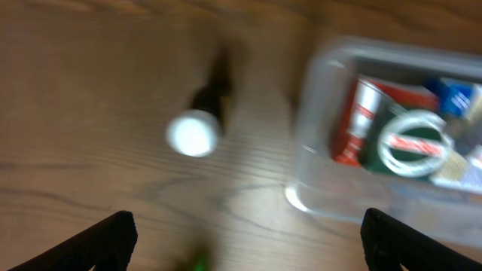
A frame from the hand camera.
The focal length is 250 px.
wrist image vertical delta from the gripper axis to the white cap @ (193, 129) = 0.3 centimetres up
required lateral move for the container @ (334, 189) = Right
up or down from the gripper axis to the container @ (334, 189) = Down
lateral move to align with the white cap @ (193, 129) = 3.3 centimetres left
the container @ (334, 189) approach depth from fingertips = 16.7 centimetres
